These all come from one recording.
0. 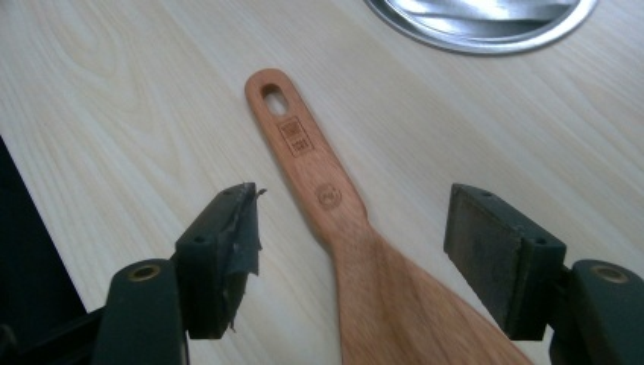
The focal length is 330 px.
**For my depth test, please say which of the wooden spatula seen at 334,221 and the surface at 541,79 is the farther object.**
The surface at 541,79.

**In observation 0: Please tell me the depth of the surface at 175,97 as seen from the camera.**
~176 mm.

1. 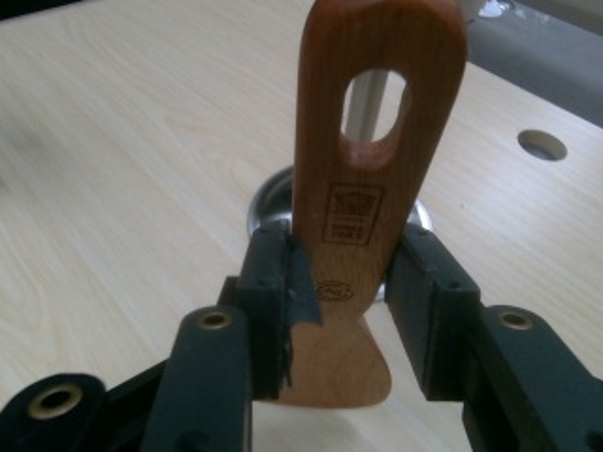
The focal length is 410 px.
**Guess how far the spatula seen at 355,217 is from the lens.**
~90 mm.

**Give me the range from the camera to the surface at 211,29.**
~511 mm.

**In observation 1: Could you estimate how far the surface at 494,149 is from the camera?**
~401 mm.

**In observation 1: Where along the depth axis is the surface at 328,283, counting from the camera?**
~109 mm.

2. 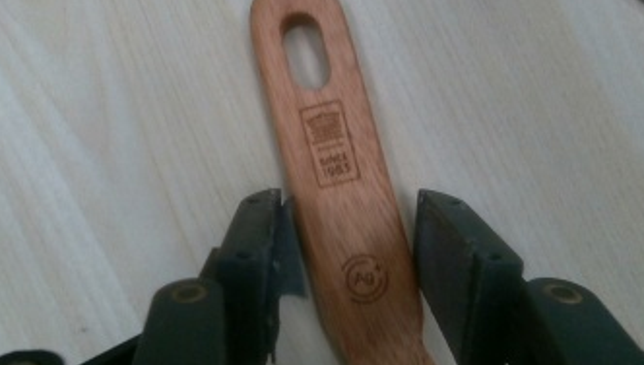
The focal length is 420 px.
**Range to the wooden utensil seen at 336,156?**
~109 mm.

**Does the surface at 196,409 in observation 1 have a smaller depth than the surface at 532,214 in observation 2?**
Yes.

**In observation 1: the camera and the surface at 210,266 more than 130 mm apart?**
Yes.

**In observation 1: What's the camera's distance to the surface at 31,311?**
~265 mm.

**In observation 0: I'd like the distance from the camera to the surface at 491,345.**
~130 mm.

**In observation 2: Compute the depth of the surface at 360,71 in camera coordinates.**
~111 mm.

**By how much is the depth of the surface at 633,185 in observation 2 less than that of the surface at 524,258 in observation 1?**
201 mm.

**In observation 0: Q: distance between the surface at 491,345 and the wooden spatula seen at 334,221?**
~80 mm.

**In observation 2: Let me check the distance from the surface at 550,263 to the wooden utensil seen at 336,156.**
~67 mm.

